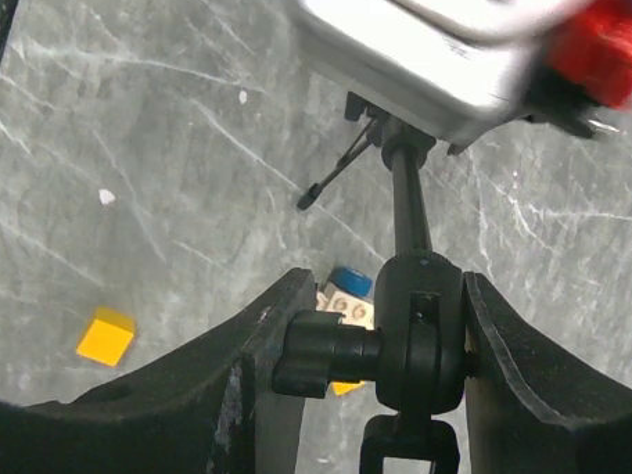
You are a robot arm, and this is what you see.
Operator: Camera distance of the spot at <164, 273>?
Robot: 16.7 in
Operator: Which is the far one, the spot at <394, 153> or the spot at <562, 147>?
Robot: the spot at <562, 147>
Operator: Compared with the spot at <507, 293>, is the spot at <157, 17> farther from the camera?
Robot: no
Operator: How far away does the spot at <620, 264> sit from the point where this was shot?
Robot: 21.1 in
Operator: In this picture, how far from the camera is the spot at <308, 223>?
Robot: 17.4 in
Operator: Can you measure the spot at <562, 147> to the spot at <394, 153>?
Robot: 11.5 in
Operator: Estimate the distance that separates the spot at <507, 293> and the spot at <157, 17>.
Robot: 13.6 in
Operator: The spot at <620, 264> is how far from the spot at <164, 273>?
Robot: 15.9 in
